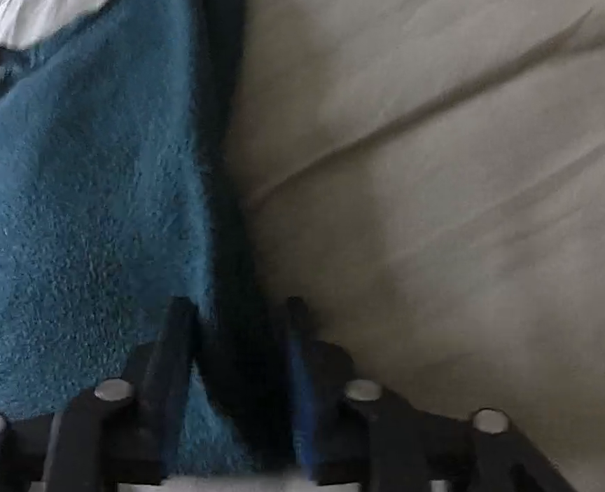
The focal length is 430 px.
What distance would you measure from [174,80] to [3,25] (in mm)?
351

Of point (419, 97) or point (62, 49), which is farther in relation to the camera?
point (62, 49)

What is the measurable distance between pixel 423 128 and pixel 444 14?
4.6 cm

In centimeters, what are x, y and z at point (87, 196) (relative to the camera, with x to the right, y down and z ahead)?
(-8.0, -1.7, 14.5)

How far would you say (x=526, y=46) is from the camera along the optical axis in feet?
0.353

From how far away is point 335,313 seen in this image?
0.109 m

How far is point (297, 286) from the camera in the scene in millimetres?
115

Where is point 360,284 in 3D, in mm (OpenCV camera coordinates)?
(15, 10, 109)

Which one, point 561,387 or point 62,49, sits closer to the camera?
point 561,387

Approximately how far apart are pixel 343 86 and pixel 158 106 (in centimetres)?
6.9

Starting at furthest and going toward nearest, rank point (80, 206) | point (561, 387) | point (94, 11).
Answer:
point (94, 11) → point (80, 206) → point (561, 387)

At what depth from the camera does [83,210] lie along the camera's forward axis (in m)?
0.144

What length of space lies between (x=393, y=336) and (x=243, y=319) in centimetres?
3.8

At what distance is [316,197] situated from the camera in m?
0.121

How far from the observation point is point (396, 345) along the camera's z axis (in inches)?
3.96

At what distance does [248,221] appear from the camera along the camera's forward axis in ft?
0.417

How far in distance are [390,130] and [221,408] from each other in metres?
0.088

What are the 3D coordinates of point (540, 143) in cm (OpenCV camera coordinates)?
(6.5, -2.5, 10.0)

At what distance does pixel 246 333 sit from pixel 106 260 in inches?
2.30

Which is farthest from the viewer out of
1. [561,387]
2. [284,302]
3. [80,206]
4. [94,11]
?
[94,11]

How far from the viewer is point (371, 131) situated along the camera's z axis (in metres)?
0.121

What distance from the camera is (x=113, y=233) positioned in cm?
13.5

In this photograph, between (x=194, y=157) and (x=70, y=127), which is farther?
(x=70, y=127)
